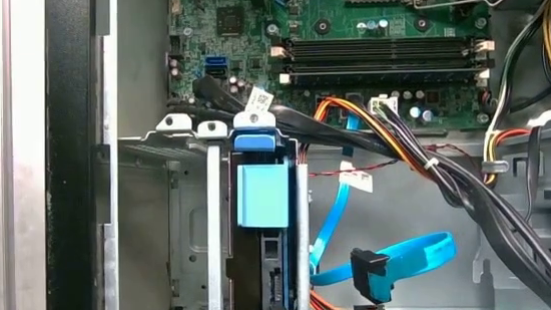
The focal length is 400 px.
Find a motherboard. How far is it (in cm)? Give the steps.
Position in the image: (307, 17)
Opposite edges: (170, 27), (488, 33)
Span in the image = √((488 − 170)² + (33 − 27)²) = 318 px
Actual span ≈ 24.3 cm
Depth = focal length × actual span ÷ span in the image = 400 × 24.3 ÷ 318 = 30.6 cm
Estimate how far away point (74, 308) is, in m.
0.154
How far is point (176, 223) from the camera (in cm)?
32.6
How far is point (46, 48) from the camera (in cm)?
15.5
